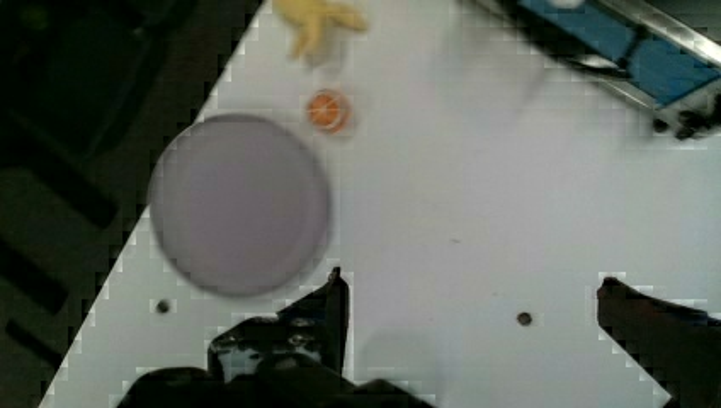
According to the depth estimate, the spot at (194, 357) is 19.9 inches from the camera.
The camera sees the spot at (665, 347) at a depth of 5.4 inches.
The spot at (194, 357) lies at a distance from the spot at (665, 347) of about 17.9 inches.
